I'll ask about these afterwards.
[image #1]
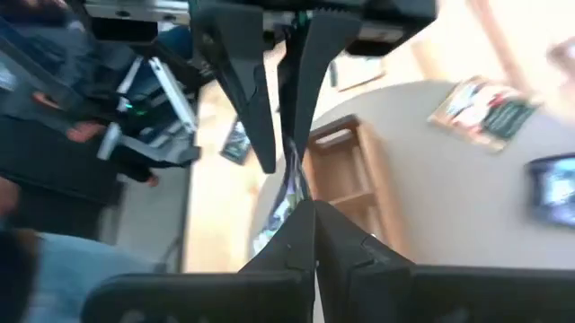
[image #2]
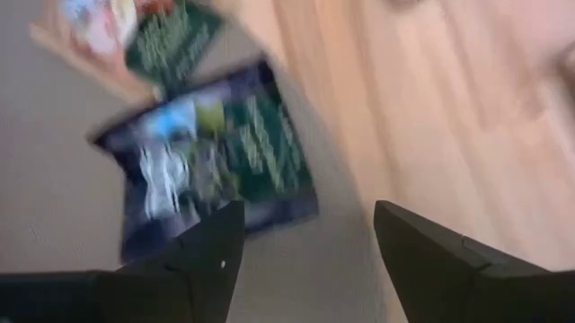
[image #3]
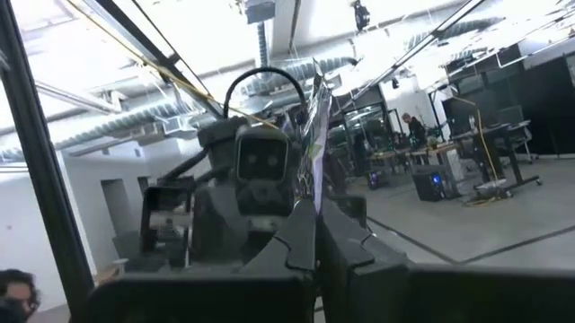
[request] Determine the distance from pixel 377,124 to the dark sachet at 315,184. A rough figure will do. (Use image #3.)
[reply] Looks like 5.9 m.
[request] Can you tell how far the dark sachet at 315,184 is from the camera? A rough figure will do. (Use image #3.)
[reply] Around 0.1 m.
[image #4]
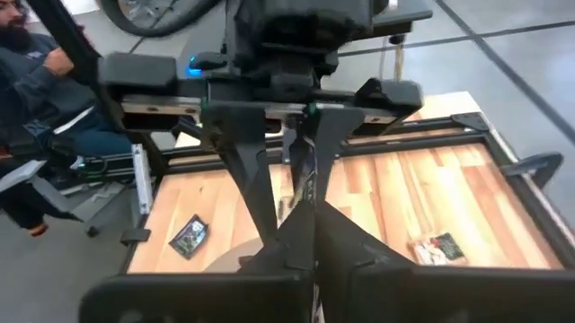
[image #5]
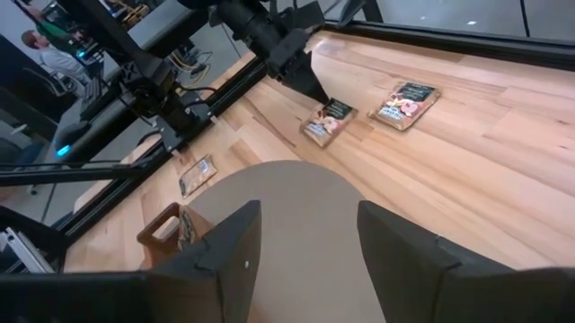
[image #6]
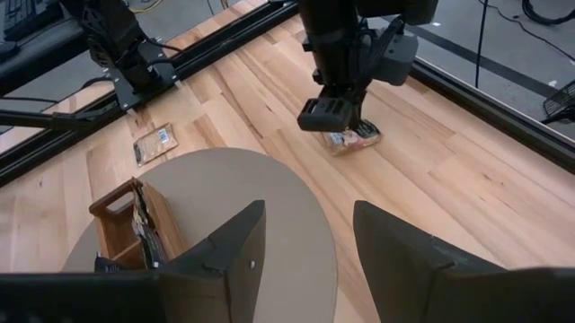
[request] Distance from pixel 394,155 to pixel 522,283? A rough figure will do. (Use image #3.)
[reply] Roughly 6.0 m in a straight line.
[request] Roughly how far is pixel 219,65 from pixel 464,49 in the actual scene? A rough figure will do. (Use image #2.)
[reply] Roughly 0.1 m.
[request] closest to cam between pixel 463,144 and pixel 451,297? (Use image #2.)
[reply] The nearer one is pixel 451,297.
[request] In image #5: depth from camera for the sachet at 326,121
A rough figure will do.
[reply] The depth is 0.4 m.
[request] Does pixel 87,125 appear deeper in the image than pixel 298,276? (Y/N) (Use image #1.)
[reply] Y
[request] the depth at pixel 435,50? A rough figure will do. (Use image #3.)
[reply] Estimated at 5.4 m.
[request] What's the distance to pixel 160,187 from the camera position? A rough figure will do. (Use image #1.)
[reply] Somewhere near 1.8 m.
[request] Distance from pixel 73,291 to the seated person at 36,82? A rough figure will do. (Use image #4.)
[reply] I get 1.0 m.
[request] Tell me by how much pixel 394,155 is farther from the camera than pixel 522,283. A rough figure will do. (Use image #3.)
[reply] About 5.6 m.
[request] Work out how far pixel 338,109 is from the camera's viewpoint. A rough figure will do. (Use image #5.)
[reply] Close to 0.4 m.
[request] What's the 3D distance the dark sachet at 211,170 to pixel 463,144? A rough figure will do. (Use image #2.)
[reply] 0.1 m
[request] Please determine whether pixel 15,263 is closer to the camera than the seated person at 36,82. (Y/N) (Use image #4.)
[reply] N
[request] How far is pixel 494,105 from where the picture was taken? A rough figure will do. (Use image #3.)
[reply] Somewhere near 5.2 m.
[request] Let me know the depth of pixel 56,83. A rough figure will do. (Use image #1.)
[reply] It's about 0.6 m away.
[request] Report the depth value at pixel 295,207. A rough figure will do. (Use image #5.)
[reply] Looks like 0.4 m.
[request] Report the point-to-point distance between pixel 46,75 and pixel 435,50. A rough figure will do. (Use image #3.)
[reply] They're about 6.2 m apart.
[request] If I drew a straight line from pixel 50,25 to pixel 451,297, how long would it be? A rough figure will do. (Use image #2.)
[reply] Looks like 0.2 m.
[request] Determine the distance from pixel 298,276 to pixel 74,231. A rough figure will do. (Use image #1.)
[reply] Estimated: 2.3 m.
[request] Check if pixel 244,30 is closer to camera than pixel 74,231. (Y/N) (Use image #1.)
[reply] Y
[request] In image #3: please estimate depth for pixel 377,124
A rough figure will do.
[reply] Looks like 5.7 m.
